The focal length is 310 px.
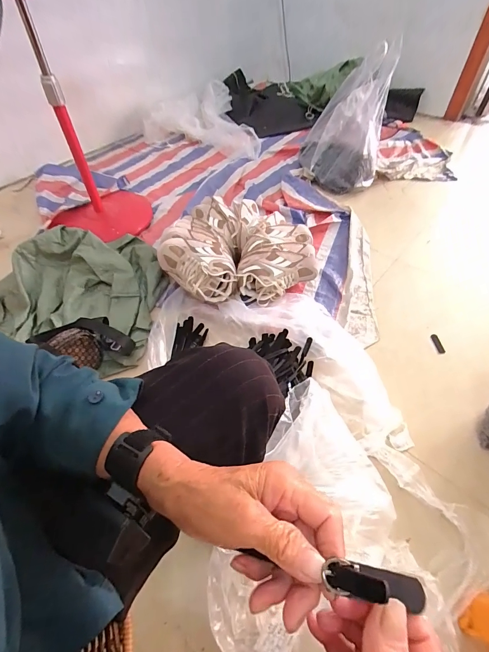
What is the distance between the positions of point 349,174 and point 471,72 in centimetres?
107.9

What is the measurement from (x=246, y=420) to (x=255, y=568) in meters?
0.123

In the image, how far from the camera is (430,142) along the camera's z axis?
163.9cm

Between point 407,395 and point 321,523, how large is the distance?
0.702 meters

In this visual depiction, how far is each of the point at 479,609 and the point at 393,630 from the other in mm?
569

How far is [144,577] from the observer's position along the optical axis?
1.150 ft

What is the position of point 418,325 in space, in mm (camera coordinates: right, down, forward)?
(514, -2, 929)

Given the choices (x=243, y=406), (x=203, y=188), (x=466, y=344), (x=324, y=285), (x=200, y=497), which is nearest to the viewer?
(x=200, y=497)

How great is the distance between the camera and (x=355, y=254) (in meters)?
1.125

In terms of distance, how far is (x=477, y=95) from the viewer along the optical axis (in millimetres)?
1783

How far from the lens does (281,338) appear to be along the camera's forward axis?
86.1 centimetres

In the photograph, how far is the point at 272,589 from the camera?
0.651 feet

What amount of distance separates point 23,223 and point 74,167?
15.03 inches

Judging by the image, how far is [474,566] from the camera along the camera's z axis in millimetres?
571

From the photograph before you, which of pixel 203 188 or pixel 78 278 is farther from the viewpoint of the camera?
pixel 203 188

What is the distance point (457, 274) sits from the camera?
3.489ft

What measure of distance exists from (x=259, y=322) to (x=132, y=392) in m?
0.585

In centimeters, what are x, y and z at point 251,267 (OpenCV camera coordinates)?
(2.0, -17.1, 91.1)

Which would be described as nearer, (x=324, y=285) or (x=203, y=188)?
(x=324, y=285)

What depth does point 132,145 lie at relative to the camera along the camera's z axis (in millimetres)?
2058

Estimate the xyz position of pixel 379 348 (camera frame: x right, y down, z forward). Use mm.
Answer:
(382, 63, 888)

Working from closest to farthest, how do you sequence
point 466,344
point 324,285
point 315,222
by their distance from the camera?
point 466,344 → point 324,285 → point 315,222

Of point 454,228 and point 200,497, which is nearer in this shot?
point 200,497
